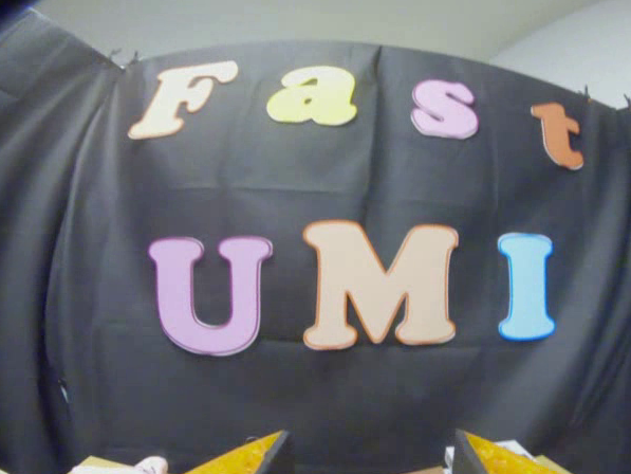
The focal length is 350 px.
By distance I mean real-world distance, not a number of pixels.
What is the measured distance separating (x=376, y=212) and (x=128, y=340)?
757mm

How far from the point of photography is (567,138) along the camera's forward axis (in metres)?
0.893

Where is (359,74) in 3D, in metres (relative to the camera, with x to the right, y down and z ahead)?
(0.104, -0.593, 0.978)

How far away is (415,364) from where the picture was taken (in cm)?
74.5

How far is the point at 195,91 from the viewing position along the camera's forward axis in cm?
101.9

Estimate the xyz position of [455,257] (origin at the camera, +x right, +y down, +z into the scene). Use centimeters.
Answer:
(34.5, 5.1, 81.4)

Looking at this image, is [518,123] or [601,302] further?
[518,123]

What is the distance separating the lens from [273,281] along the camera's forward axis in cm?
82.0

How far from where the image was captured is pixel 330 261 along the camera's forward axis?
82.3 centimetres

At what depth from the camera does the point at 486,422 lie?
682 mm

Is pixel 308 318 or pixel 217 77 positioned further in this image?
pixel 217 77

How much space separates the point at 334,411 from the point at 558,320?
2.184ft

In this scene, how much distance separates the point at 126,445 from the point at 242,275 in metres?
0.667

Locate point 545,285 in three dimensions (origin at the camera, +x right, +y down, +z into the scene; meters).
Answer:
(0.615, 0.125, 0.777)

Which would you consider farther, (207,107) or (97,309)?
(207,107)

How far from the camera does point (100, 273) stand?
861 millimetres

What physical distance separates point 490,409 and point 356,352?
15.76 inches

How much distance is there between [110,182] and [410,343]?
1033mm

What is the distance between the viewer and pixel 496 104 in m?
0.936

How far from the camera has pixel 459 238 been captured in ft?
2.704

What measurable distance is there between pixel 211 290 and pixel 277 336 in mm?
210
